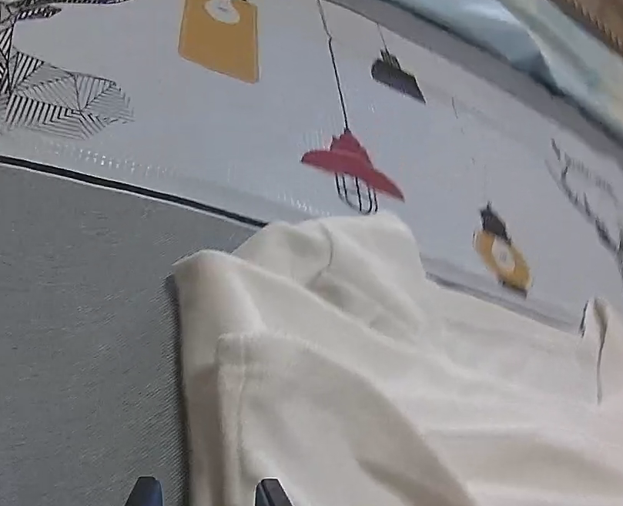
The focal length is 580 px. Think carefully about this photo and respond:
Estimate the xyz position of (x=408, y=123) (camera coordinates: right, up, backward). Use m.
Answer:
(0.081, 0.107, -0.465)

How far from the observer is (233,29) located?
41.7cm

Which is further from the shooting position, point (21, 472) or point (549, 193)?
point (549, 193)

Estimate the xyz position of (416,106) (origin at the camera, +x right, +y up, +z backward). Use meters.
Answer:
(0.093, 0.129, -0.490)

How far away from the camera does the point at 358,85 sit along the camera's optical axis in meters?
0.46

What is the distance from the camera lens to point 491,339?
36.0cm

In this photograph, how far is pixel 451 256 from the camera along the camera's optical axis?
392 millimetres

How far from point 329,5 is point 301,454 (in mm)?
465

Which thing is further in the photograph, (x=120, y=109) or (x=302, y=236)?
(x=120, y=109)

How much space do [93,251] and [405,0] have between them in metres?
0.52

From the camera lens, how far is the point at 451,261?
38.9 cm

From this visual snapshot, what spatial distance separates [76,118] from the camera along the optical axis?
0.964 feet

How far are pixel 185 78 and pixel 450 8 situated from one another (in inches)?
17.14

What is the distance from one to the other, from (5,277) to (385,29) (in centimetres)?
46.3

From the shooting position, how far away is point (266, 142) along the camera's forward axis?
0.36 m

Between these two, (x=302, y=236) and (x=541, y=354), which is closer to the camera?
(x=302, y=236)

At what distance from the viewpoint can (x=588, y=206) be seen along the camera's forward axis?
0.59m

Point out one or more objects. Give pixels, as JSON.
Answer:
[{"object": "white shirt", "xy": [420, 424]}, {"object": "deer-print band", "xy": [20, 62]}]
